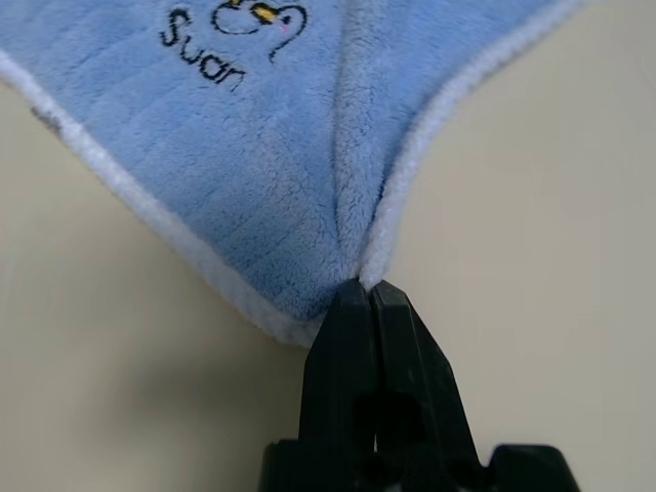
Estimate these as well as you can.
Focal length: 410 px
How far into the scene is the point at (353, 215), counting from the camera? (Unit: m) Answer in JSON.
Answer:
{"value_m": 0.113}
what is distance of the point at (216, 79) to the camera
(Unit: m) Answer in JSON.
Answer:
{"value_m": 0.126}
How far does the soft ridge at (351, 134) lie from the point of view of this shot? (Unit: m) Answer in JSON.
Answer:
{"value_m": 0.120}
